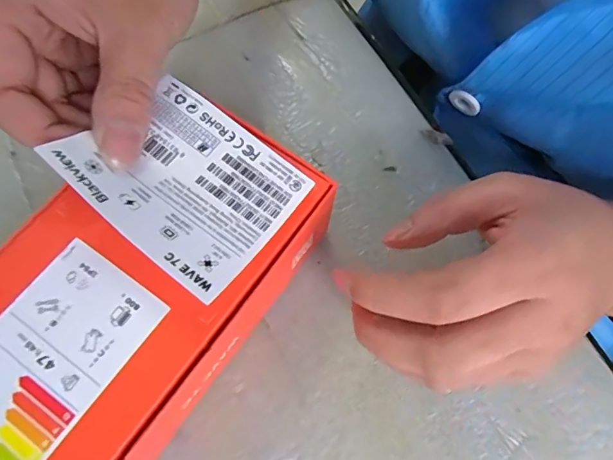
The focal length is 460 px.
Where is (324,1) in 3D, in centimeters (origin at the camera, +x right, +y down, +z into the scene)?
(1.2, -15.1, 30.6)

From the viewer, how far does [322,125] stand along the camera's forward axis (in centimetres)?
27.2

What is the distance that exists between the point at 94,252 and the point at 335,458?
0.452 ft

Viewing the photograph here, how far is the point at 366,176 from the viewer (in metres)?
0.259

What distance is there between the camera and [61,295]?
0.564 ft

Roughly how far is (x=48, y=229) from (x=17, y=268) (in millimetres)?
18

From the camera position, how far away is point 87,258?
0.178m

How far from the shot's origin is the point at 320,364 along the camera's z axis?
8.88 inches

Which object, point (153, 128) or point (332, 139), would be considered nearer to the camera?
point (153, 128)

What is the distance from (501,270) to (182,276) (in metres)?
0.108

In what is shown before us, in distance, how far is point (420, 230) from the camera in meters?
0.196

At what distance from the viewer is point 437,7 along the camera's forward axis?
23.6 centimetres

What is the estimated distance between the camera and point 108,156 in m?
0.171

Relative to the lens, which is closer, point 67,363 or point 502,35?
point 67,363

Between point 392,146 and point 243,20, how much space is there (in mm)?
128

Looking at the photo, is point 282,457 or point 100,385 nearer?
point 100,385

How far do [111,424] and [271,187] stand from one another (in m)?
0.103

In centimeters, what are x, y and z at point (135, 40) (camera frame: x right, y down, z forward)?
(-6.4, -7.1, 17.3)

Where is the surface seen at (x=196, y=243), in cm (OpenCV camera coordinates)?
(-4.0, 0.5, 16.8)

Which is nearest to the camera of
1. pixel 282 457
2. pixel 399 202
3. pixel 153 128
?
pixel 153 128

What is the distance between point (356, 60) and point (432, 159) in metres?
0.081

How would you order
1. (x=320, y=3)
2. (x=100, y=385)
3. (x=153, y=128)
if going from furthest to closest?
(x=320, y=3)
(x=153, y=128)
(x=100, y=385)

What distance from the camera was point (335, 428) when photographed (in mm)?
215
